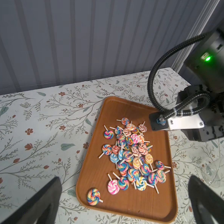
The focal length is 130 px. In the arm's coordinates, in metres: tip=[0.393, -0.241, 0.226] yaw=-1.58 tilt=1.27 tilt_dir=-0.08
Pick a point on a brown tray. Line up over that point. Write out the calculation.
Brown tray: at (95, 154)
Spot straight below the gripper: (98, 222)
Error right in the picture ≈ -0.023 m
Error up in the picture ≈ 0.121 m
Picture right, in the arm's axes = (cos(yaw), sin(yaw)) = (cos(-1.58), sin(-1.58)) = (-0.009, -1.000)
Picture up, in the arm's axes = (-sin(yaw), cos(yaw)) = (1.000, -0.009)
Move = error right × picture right + error up × picture up = -0.023 × (-0.009, -1.000) + 0.121 × (1.000, -0.009) = (0.121, 0.022) m
Target = tip + move = (0.393, -0.241) + (0.121, 0.022) = (0.514, -0.219) m
Length of the move = √(0.121² + 0.022²) = 0.123 m
Lined up already (within 0.02 m)? 0.123 ≥ 0.02, so no
